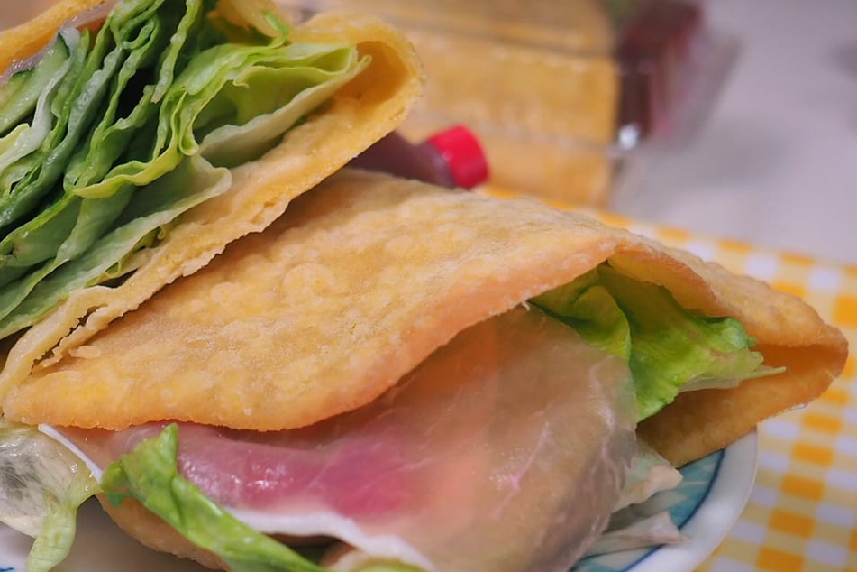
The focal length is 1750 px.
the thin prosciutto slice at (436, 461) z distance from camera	0.267 m.
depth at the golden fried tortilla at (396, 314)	0.272 m.
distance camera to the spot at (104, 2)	0.307 m.
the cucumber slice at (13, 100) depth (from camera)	0.301 m.
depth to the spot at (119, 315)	0.300 m.
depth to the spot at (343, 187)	0.326 m.
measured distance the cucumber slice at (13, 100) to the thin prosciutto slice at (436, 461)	0.098 m.
